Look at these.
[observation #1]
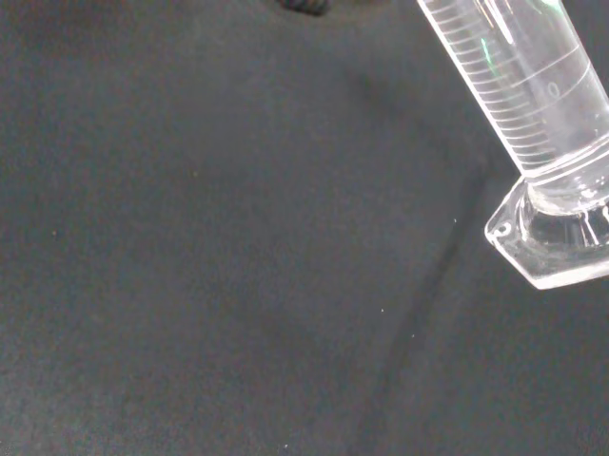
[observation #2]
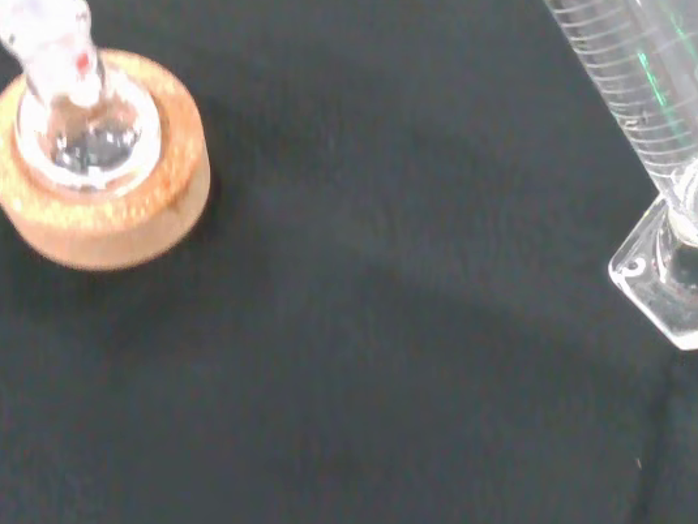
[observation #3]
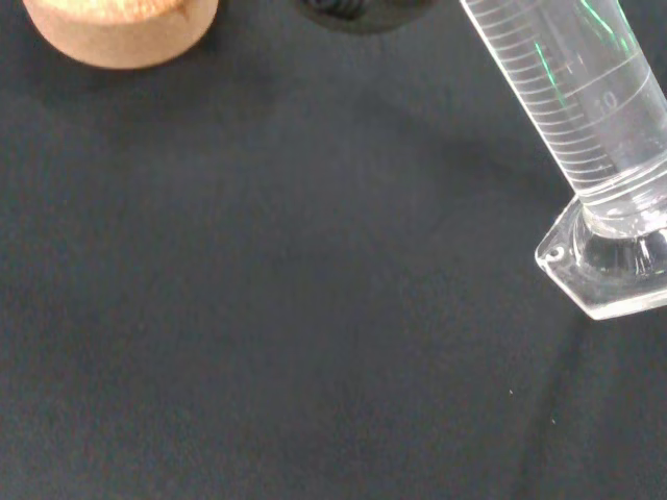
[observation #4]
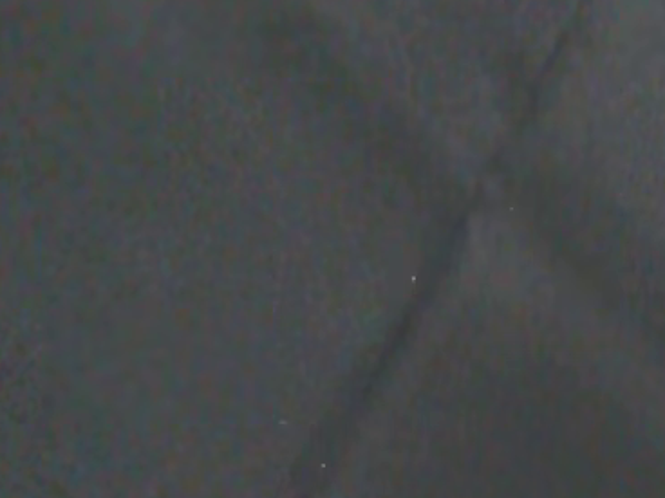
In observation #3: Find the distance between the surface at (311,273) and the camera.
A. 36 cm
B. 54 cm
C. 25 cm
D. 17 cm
C
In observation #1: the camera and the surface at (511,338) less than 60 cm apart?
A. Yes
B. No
A
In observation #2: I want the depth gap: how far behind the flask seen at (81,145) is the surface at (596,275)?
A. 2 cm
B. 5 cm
B
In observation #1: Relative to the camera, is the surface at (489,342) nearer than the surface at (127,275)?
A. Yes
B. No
B
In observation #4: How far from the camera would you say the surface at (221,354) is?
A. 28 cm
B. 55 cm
A
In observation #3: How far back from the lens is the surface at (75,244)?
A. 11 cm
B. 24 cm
B
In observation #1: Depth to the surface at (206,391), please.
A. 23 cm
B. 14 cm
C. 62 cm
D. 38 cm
A
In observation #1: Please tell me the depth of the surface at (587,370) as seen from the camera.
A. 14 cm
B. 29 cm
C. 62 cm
B
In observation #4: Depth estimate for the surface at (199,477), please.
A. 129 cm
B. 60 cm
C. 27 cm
C
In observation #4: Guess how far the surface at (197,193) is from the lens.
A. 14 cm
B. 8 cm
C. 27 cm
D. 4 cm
C
